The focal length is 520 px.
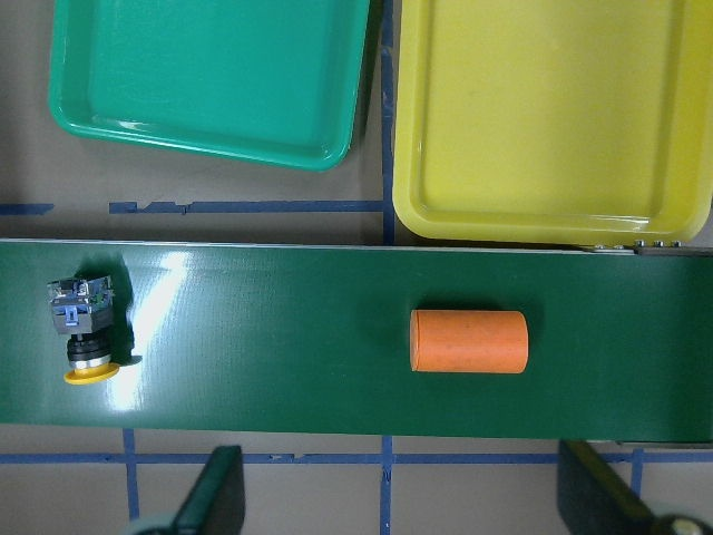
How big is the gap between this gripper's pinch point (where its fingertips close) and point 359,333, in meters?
0.242

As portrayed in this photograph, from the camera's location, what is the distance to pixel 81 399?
1.351ft

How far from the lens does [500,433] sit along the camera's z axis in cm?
40.9

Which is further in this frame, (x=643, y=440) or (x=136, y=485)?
(x=136, y=485)

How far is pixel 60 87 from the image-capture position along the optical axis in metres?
0.424

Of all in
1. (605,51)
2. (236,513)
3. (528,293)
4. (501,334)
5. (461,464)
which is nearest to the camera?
(236,513)

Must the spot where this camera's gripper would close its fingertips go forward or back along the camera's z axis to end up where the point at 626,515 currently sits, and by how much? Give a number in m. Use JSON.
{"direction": "back", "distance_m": 0.051}

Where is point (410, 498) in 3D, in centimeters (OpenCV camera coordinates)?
(4.9, 22.0, 49.3)

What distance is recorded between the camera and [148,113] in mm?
448

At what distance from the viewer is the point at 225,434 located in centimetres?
48.7

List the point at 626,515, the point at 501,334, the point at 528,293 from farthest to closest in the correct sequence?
the point at 528,293, the point at 501,334, the point at 626,515

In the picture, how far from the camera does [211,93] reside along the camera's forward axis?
0.446 meters

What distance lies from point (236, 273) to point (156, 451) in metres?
0.220

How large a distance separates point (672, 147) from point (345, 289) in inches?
12.06

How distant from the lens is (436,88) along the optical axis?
0.442 metres

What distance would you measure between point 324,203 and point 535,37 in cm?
22.7

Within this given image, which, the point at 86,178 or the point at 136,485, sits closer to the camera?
the point at 86,178

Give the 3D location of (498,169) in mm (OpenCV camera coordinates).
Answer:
(121, -85, 451)

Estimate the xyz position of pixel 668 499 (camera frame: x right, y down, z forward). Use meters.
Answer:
(0.296, 0.222, 0.491)

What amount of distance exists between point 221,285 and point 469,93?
0.262 m

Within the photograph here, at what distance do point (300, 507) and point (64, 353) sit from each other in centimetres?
25.5

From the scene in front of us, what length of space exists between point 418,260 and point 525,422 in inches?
6.08

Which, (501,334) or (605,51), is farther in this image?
(605,51)

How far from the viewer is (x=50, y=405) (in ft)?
1.354

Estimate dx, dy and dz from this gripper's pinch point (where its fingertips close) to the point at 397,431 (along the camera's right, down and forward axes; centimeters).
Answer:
(1.9, 7.2, 25.0)

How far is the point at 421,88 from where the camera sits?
43.4 centimetres

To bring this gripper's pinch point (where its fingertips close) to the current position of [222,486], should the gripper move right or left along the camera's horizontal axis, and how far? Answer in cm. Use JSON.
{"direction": "left", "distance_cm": 4.5}
